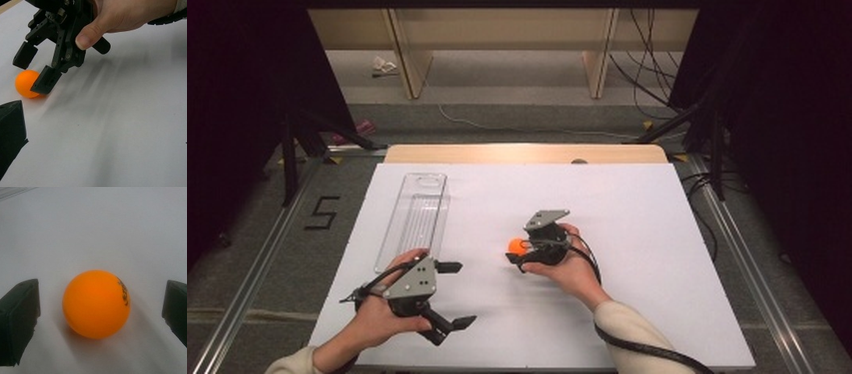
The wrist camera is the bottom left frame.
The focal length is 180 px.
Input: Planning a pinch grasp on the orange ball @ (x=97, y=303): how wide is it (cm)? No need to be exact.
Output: approximately 4 cm
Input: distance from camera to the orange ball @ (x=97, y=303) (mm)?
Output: approximately 93 mm
